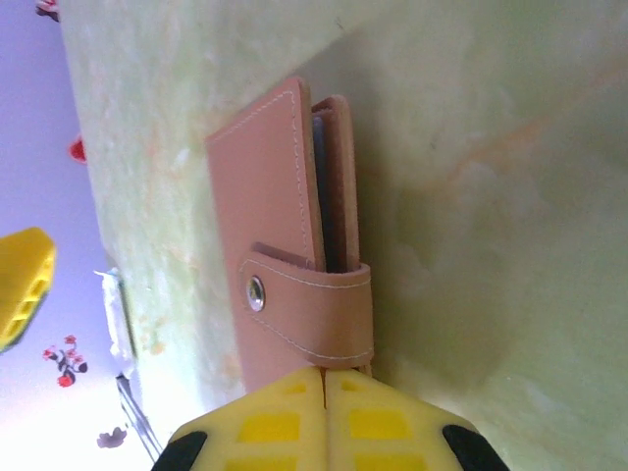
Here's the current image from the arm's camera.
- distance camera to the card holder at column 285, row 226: 4 inches
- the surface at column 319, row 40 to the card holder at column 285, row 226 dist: 2 inches
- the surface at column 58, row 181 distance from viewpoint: 19 inches
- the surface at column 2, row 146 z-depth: 18 inches
